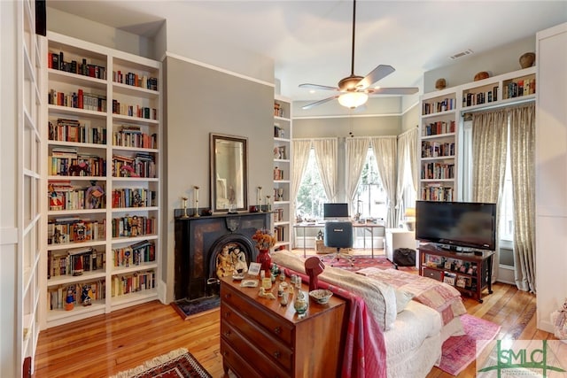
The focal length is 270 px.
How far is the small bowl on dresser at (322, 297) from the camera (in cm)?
161.9
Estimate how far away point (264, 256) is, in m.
2.205
